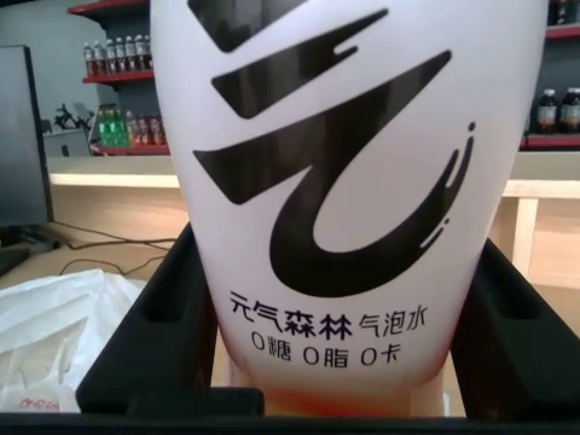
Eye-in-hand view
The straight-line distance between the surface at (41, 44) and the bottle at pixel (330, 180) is 4406 mm.
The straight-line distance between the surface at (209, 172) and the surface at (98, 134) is 2445 mm.
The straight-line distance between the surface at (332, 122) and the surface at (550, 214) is 531 mm.
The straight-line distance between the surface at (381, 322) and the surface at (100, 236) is 830 mm.
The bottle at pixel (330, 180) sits 60 mm from the camera.
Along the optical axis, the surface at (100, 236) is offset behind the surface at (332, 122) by 745 mm.
